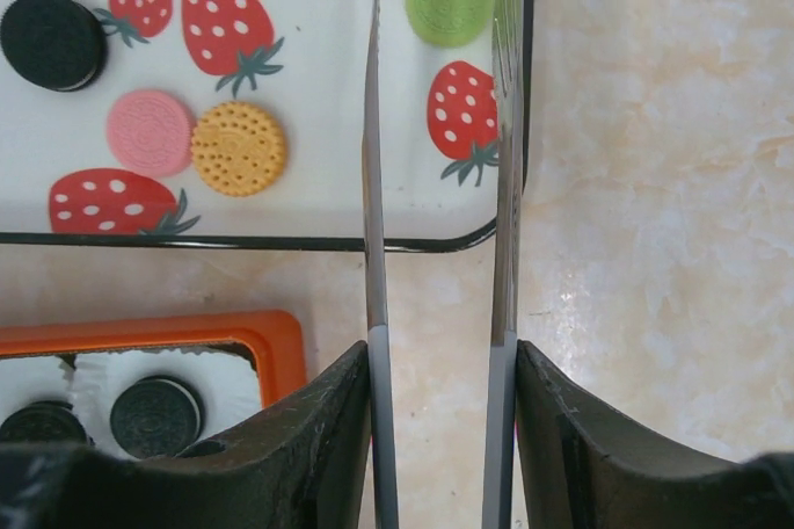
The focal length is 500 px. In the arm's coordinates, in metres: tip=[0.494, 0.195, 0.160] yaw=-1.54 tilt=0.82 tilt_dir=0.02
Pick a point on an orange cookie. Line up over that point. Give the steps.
Orange cookie: pixel (239, 138)
Spot straight below the gripper: (446, 306)
Error right in the image ≈ -0.108 m
Error up in the image ≈ 0.088 m
Image right, in the arm's axes = (cos(yaw), sin(yaw)) = (cos(-1.54), sin(-1.54)) = (0.031, -1.000)
Image up, in the arm's axes = (-sin(yaw), cos(yaw)) = (1.000, 0.031)
Move = error right × image right + error up × image up = -0.108 × (0.031, -1.000) + 0.088 × (1.000, 0.031) = (0.085, 0.111) m
New position = tip + move = (0.494, 0.195) + (0.085, 0.111) = (0.579, 0.306) m
Distance to move = √(0.085² + 0.111²) = 0.140 m
Lined up to begin with (within 0.02 m)? 0.140 ≥ 0.02, so no
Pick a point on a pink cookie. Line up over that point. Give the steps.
Pink cookie: pixel (150, 121)
Spot straight below the gripper: (446, 306)
Error right in the image ≈ -0.157 m
Error up in the image ≈ 0.098 m
Image right, in the arm's axes = (cos(yaw), sin(yaw)) = (cos(-1.54), sin(-1.54)) = (0.031, -1.000)
Image up, in the arm's axes = (-sin(yaw), cos(yaw)) = (1.000, 0.031)
Move = error right × image right + error up × image up = -0.157 × (0.031, -1.000) + 0.098 × (1.000, 0.031) = (0.093, 0.160) m
New position = tip + move = (0.494, 0.195) + (0.093, 0.160) = (0.587, 0.355) m
Distance to move = √(0.093² + 0.160²) = 0.185 m
Lined up to begin with (within 0.02 m)? 0.185 ≥ 0.02, so no
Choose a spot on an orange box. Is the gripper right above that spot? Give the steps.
Orange box: pixel (266, 331)
Spot straight below the gripper: (446, 306)
Error right in the image ≈ -0.086 m
Error up in the image ≈ -0.008 m
Image right, in the arm's axes = (cos(yaw), sin(yaw)) = (cos(-1.54), sin(-1.54)) = (0.031, -1.000)
Image up, in the arm's axes = (-sin(yaw), cos(yaw)) = (1.000, 0.031)
Move = error right × image right + error up × image up = -0.086 × (0.031, -1.000) + (-0.008) × (1.000, 0.031) = (-0.011, 0.086) m
New position = tip + move = (0.494, 0.195) + (-0.011, 0.086) = (0.483, 0.281) m
Distance to move = √((-0.011)² + 0.086²) = 0.087 m
Lined up (within 0.02 m)? 0.087 ≥ 0.02, so no
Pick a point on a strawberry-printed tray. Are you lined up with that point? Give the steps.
Strawberry-printed tray: pixel (269, 52)
Spot straight below the gripper: (446, 306)
Error right in the image ≈ -0.094 m
Error up in the image ≈ 0.135 m
Image right, in the arm's axes = (cos(yaw), sin(yaw)) = (cos(-1.54), sin(-1.54)) = (0.031, -1.000)
Image up, in the arm's axes = (-sin(yaw), cos(yaw)) = (1.000, 0.031)
Move = error right × image right + error up × image up = -0.094 × (0.031, -1.000) + 0.135 × (1.000, 0.031) = (0.132, 0.098) m
New position = tip + move = (0.494, 0.195) + (0.132, 0.098) = (0.626, 0.293) m
Distance to move = √(0.132² + 0.098²) = 0.164 m
Lined up (within 0.02 m)? 0.164 ≥ 0.02, so no
